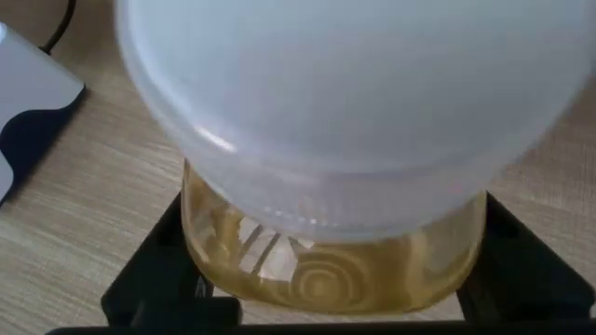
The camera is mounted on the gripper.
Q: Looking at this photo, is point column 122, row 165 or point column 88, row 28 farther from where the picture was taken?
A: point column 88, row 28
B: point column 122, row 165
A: A
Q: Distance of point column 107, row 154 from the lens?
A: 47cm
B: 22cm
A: B
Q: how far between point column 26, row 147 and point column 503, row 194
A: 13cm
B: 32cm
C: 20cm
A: B
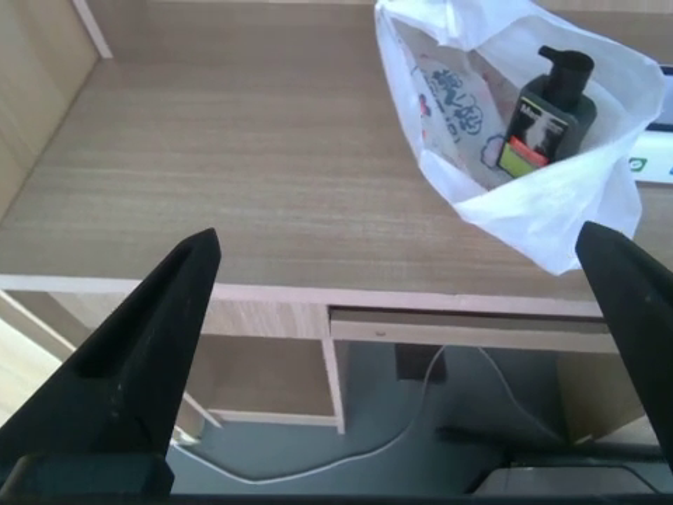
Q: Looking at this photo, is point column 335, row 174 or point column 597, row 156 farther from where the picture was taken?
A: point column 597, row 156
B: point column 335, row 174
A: B
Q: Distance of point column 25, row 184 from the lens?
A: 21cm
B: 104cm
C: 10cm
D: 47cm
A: D
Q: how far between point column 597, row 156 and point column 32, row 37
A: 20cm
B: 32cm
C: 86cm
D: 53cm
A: D
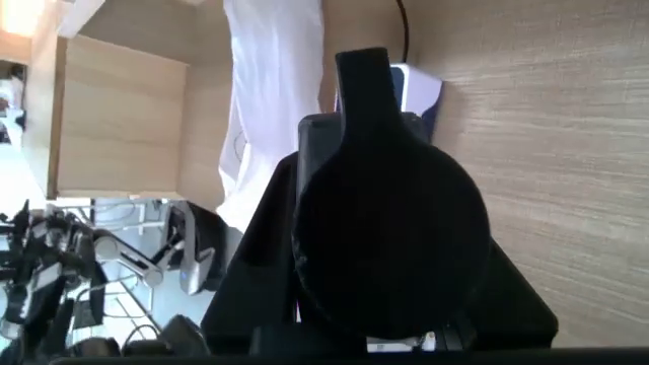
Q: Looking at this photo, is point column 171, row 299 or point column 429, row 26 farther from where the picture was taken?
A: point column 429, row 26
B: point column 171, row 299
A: B
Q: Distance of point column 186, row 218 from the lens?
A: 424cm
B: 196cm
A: B
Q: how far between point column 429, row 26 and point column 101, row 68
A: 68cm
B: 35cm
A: A
